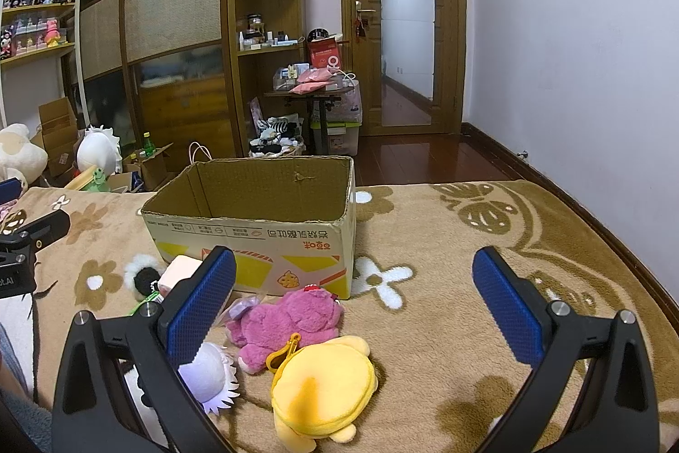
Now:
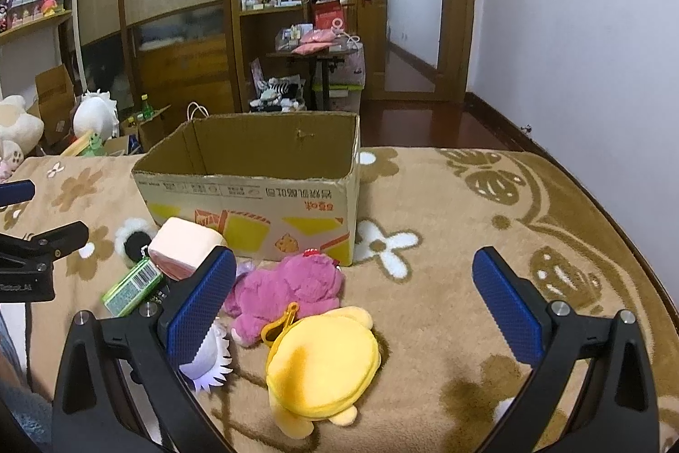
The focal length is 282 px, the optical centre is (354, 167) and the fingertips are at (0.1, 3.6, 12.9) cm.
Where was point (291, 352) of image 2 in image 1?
[293, 377]
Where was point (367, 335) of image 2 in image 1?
[364, 360]
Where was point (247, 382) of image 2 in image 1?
[253, 405]
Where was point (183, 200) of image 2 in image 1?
[191, 240]
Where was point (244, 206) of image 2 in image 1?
[248, 245]
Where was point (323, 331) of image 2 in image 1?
[323, 357]
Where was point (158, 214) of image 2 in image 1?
[166, 252]
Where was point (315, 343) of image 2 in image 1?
[316, 368]
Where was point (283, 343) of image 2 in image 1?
[286, 369]
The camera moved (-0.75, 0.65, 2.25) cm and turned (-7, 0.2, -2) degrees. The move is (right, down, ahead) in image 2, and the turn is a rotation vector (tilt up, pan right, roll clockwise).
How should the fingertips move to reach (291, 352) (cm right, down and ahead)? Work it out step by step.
Same point in image 1: (293, 377)
Lens distortion: too large to triangulate
Depth by eye ≈ 16.6 cm
Right of the camera ≈ -4.5 cm
Down from the camera ≈ 13.2 cm
Offset = (right, down, depth) - fingertips = (-4.5, 13.2, 16.6) - (0.1, 3.6, 12.9) = (-4.6, 9.6, 3.7) cm
Between the fingers? no
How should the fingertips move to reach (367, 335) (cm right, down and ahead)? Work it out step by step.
Same point in image 1: (364, 360)
Lens distortion: too large to triangulate
Depth by eye ≈ 17.6 cm
Right of the camera ≈ 1.0 cm
Down from the camera ≈ 12.0 cm
Offset = (right, down, depth) - fingertips = (1.0, 12.0, 17.6) - (0.1, 3.6, 12.9) = (0.9, 8.4, 4.7) cm
Between the fingers? no
